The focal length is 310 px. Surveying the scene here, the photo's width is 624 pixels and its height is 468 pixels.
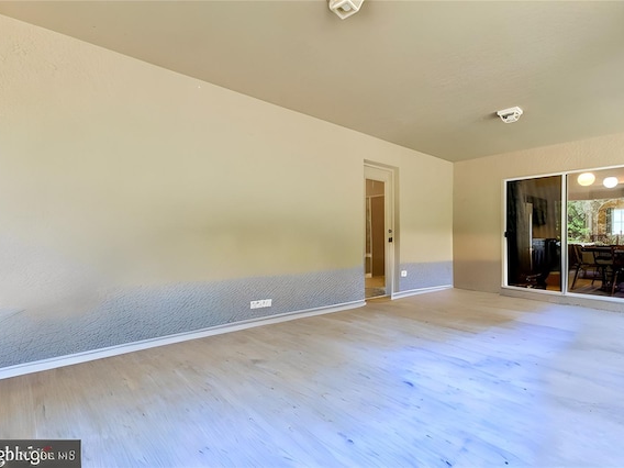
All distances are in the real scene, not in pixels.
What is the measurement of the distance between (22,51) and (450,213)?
638 centimetres

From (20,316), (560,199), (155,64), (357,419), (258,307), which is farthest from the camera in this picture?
(560,199)

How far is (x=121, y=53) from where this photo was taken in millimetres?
2793

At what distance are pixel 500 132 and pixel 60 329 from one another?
5.55m

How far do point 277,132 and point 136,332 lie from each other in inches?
101

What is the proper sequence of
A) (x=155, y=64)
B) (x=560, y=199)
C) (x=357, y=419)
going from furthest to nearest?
(x=560, y=199) → (x=155, y=64) → (x=357, y=419)

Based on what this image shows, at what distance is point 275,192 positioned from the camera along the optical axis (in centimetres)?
376

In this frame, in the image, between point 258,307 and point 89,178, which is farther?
point 258,307

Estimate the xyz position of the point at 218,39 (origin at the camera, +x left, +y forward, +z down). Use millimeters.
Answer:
(760, 2569, -1584)

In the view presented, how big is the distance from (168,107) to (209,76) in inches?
20.0

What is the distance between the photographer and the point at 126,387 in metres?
2.12

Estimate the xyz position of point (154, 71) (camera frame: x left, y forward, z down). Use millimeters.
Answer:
(1470, 2965, -1514)

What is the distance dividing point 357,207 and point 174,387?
10.8ft

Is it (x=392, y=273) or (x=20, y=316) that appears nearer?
(x=20, y=316)

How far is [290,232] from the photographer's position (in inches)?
153

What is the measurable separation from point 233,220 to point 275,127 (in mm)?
1246

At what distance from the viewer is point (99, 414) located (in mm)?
1799

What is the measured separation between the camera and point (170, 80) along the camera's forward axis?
3.05 metres

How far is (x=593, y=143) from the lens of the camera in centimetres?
453

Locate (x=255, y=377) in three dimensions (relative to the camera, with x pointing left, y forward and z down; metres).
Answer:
(0.41, 2.28, 1.04)

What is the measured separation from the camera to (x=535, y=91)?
3243 millimetres

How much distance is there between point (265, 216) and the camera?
367 centimetres
